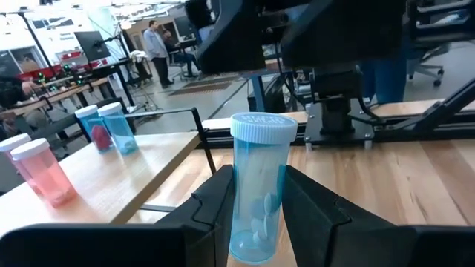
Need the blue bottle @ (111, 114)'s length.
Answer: 64 mm.
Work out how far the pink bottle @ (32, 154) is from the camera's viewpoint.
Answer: 206 mm.
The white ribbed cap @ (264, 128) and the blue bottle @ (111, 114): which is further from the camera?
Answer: The blue bottle.
